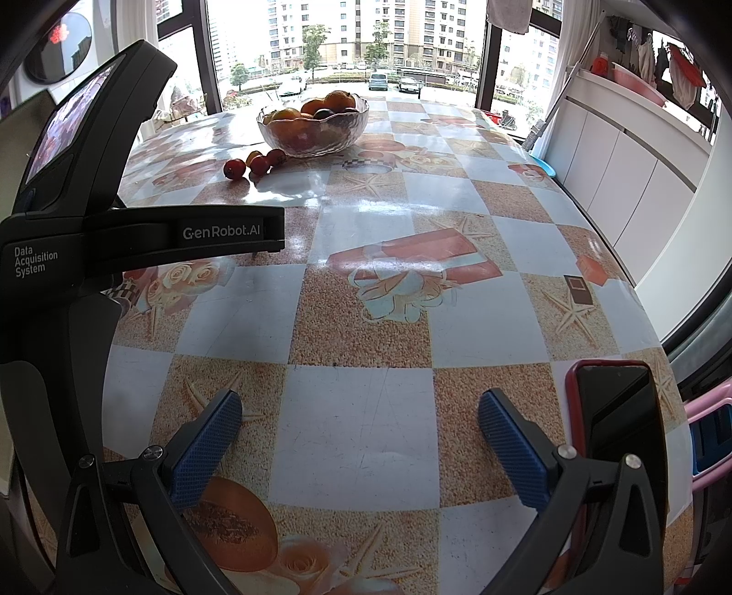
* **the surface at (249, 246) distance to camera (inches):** 4.3
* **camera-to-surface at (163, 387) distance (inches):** 4.5
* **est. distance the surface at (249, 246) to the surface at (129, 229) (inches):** 2.1
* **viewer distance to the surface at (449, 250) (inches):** 6.7
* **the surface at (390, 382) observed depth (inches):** 4.7
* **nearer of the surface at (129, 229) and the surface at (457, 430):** surface at (129, 229)
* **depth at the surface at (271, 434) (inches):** 4.2
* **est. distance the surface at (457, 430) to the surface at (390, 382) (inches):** 1.4
